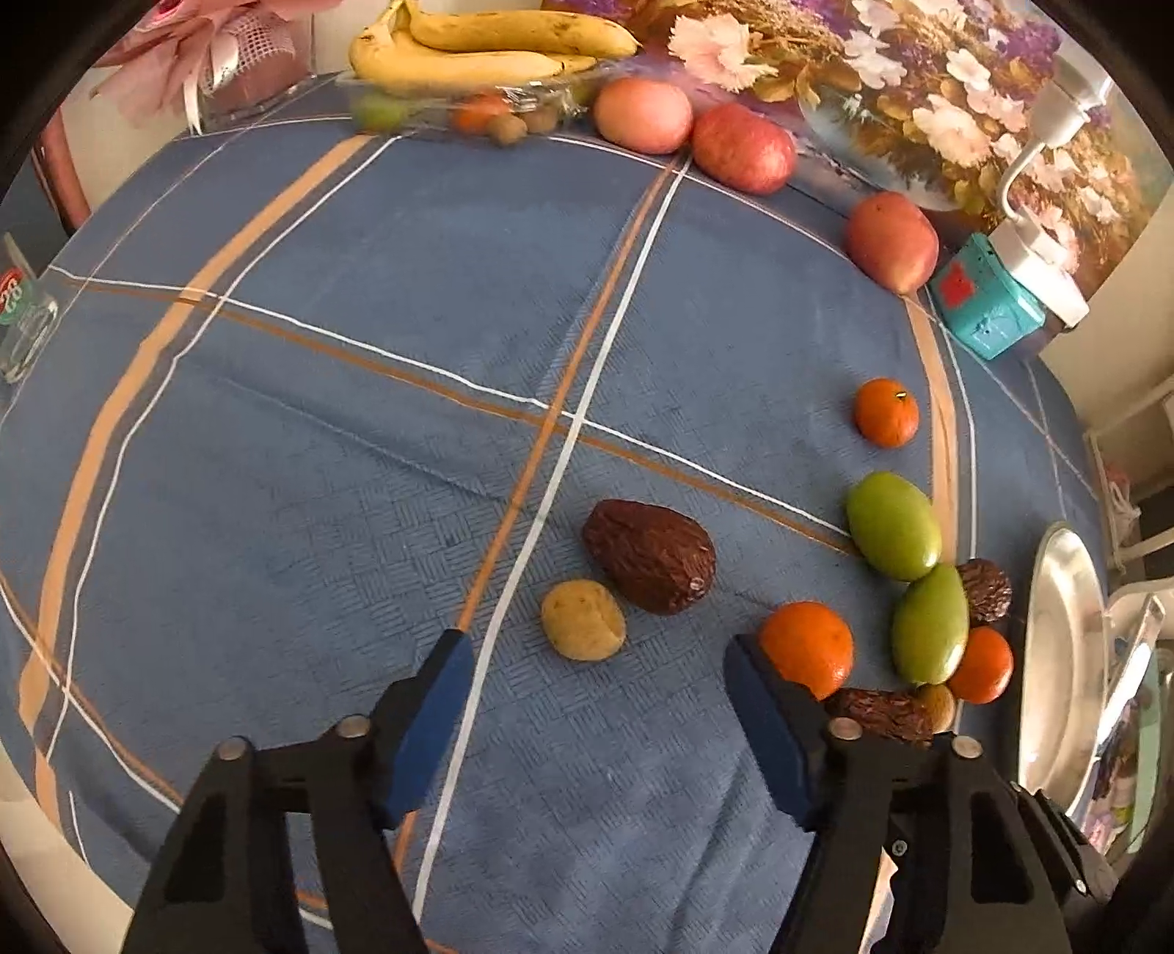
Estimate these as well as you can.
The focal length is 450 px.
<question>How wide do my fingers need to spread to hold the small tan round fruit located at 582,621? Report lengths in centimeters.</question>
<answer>2.6</answer>
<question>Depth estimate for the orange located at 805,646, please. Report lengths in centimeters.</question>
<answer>13.5</answer>
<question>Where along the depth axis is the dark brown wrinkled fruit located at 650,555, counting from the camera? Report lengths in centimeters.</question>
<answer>13.6</answer>
